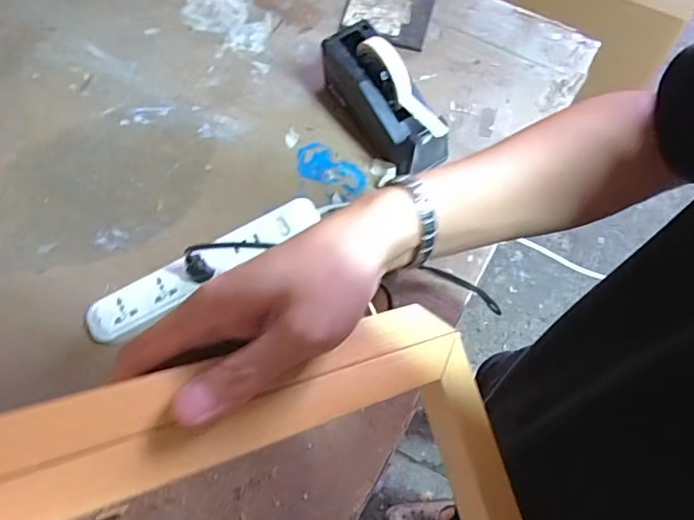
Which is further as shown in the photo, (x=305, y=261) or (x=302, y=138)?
(x=302, y=138)

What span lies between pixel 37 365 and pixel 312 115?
462 mm

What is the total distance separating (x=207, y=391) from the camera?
23.2 centimetres

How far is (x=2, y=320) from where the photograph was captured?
2.217 feet

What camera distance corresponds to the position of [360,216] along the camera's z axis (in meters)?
0.270

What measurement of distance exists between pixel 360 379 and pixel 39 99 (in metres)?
0.742

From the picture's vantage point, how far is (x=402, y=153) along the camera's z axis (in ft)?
2.223

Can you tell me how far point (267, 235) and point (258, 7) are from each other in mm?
404

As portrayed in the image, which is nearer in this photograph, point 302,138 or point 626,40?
point 302,138

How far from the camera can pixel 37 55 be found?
820 millimetres

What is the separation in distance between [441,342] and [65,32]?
0.810m

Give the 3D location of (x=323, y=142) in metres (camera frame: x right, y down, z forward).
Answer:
(-0.031, -0.166, 0.742)

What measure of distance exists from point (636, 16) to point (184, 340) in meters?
1.663

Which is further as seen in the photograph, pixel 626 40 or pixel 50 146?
pixel 626 40

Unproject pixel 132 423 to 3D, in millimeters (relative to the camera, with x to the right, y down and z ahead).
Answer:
(-89, 68, 230)

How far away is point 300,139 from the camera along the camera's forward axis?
740 millimetres

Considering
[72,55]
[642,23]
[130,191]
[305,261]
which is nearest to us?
[305,261]

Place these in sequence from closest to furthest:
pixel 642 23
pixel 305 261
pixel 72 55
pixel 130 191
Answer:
pixel 305 261
pixel 130 191
pixel 72 55
pixel 642 23

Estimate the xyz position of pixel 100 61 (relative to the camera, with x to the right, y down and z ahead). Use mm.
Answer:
(-360, -293, 809)

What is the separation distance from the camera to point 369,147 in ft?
2.383

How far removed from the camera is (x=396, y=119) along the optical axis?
67.2cm

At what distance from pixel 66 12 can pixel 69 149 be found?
0.791 feet

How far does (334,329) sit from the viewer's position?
9.51 inches
